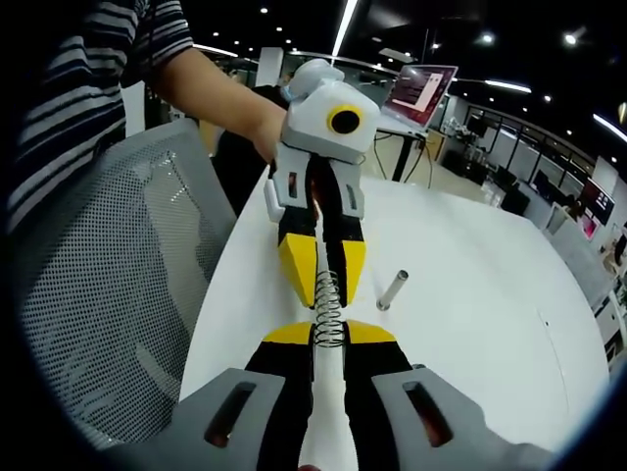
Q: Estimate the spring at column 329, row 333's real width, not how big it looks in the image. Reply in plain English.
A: To grasp the spring at column 329, row 333, the gripper must open about 16 mm.
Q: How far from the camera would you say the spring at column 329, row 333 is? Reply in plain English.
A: The depth of the spring at column 329, row 333 is 120 mm.
